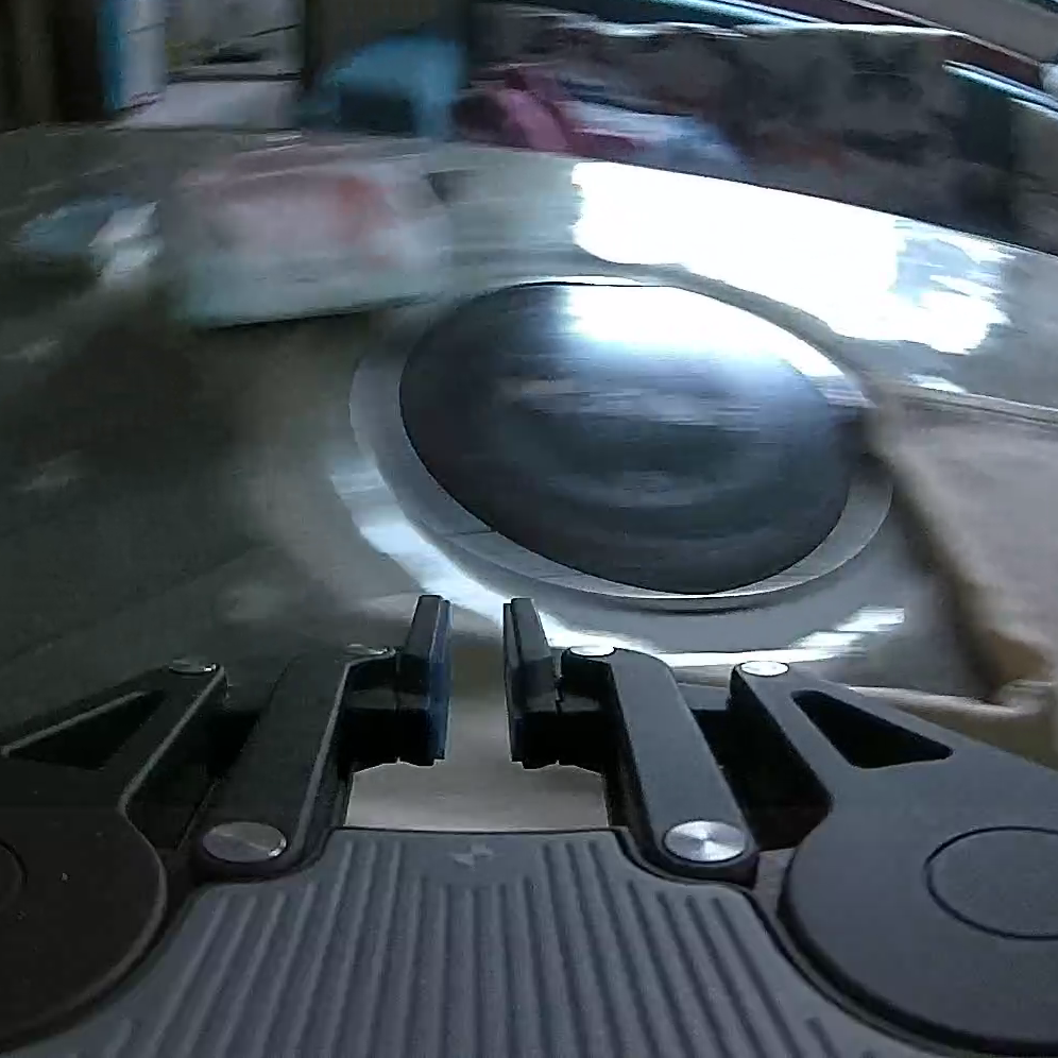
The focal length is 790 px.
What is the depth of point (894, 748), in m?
0.077
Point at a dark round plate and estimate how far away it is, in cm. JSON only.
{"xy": [630, 440], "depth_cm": 32.5}
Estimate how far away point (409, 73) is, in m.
1.302
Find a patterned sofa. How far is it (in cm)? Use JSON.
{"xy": [790, 92], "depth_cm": 165.7}
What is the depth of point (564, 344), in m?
0.381
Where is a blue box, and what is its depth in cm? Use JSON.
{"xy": [134, 17], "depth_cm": 263.1}
